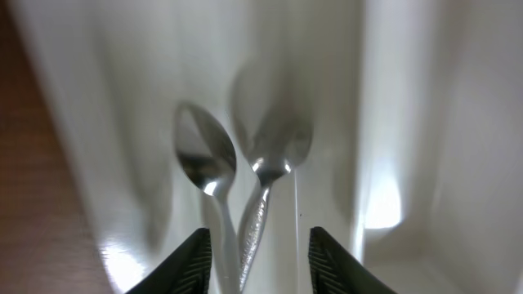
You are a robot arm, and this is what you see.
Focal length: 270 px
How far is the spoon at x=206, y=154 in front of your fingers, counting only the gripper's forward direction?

4.6cm.

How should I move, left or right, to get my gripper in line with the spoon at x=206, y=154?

Left.

